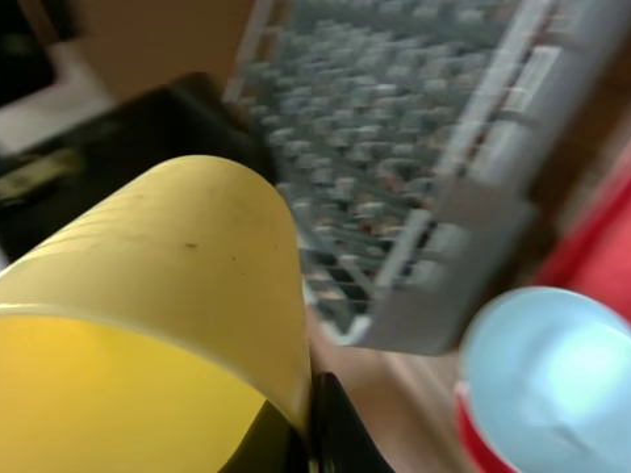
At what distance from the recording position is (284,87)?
0.677 meters

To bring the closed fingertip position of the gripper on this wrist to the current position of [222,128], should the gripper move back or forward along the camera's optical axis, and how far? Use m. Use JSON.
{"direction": "forward", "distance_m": 0.084}

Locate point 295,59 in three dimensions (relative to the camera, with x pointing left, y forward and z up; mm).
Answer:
(32, 654, 272)

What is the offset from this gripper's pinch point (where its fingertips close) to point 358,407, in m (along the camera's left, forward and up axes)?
(-0.049, 0.374, -0.154)

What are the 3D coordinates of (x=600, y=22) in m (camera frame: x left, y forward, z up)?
(-0.182, 0.274, 0.137)

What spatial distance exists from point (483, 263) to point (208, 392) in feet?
0.940

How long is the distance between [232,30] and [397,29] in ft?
1.160

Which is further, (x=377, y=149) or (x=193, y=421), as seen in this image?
(x=377, y=149)

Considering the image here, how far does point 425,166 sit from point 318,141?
0.192 m

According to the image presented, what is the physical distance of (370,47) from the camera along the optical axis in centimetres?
51.8

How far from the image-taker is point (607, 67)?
0.309m

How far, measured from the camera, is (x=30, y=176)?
0.184m

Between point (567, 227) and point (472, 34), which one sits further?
point (472, 34)

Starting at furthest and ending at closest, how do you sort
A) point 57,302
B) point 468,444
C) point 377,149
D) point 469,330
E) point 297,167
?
point 297,167 → point 377,149 → point 469,330 → point 468,444 → point 57,302

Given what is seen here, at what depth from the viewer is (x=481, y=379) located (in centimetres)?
31.1

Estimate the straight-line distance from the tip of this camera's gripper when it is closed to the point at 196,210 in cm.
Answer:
4.8

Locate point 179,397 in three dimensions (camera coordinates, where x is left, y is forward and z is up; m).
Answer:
(0.038, 0.119, -0.045)

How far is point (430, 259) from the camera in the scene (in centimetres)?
33.0

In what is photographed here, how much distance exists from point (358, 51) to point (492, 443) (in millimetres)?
453

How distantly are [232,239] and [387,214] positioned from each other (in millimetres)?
377

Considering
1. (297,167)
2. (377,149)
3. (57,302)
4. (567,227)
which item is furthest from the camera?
(297,167)

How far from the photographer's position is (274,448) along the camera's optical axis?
61 millimetres

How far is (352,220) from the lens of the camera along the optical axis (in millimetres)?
499

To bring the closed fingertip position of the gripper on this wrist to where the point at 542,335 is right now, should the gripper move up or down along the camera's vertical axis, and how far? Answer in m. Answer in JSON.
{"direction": "down", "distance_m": 0.036}

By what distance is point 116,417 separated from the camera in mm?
110

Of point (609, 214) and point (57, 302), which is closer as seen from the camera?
point (57, 302)

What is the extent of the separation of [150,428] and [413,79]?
432 mm
